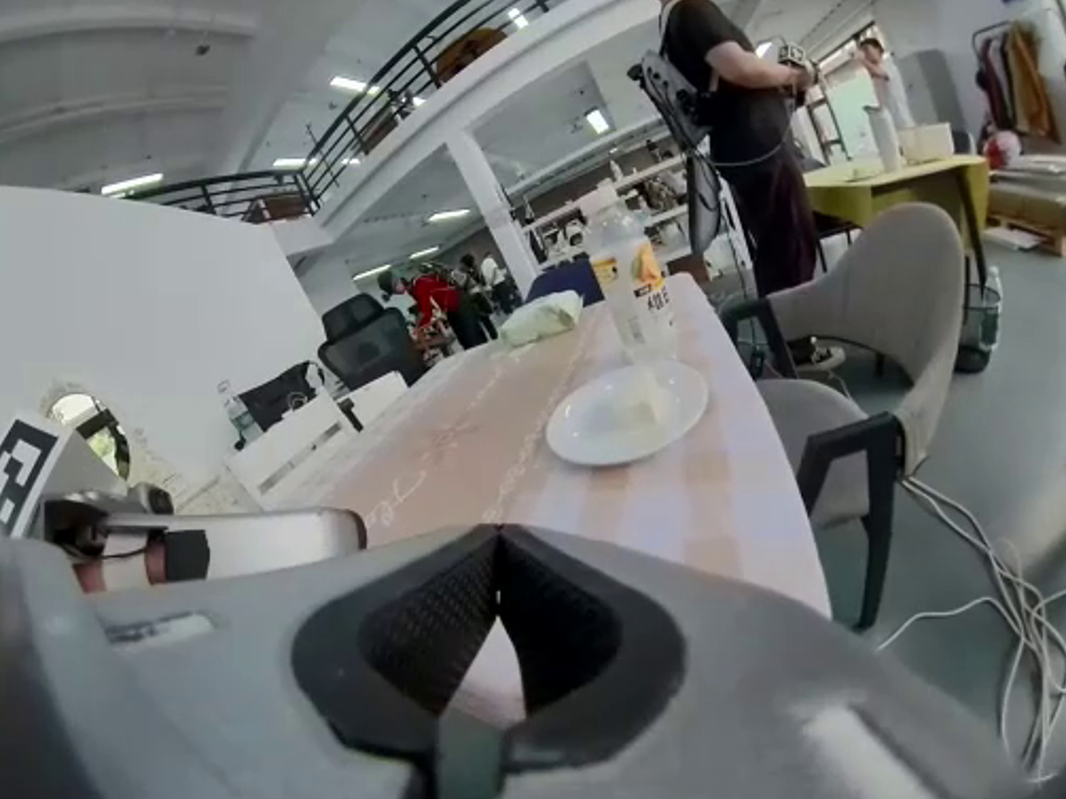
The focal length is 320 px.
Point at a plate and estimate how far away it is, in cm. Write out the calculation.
Location: (605, 424)
Edge pixels: (547, 441), (706, 388)
Apparent span = √((706 − 547)² + (441 − 388)²) = 168 px
Physical span ≈ 15.2 cm
Depth = focal length × physical span ÷ apparent span = 320 × 15.2 ÷ 168 = 29.0 cm
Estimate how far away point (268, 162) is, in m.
3.434
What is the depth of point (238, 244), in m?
1.667
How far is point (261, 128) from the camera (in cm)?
295.5
